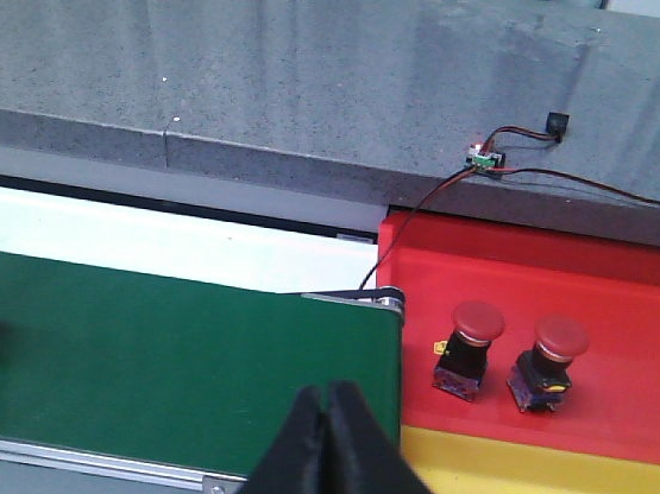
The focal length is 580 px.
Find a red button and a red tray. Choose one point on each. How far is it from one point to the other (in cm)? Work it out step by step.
Red button: at (479, 321), depth ≈ 42.5 cm
Red tray: at (635, 403), depth ≈ 47.9 cm
Difference across the image ≈ 15.7 cm
Depth difference = 47.9 − 42.5 = 5.4 cm
Distance = √(difference across the image² + depth difference²) = √(15.7² + 5.4²) = 16.6 cm
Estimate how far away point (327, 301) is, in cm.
43.6
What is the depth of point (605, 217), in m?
0.540
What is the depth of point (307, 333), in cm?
41.1
